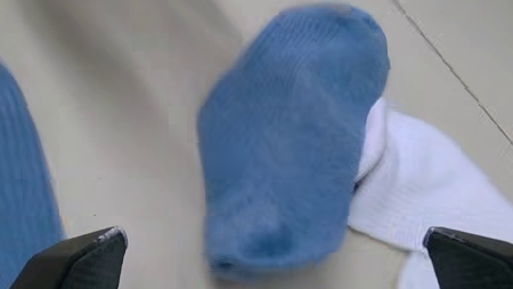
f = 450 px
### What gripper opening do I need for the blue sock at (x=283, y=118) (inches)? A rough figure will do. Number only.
3

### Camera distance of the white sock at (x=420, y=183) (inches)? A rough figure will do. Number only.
8

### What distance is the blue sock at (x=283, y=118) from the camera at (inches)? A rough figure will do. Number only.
7

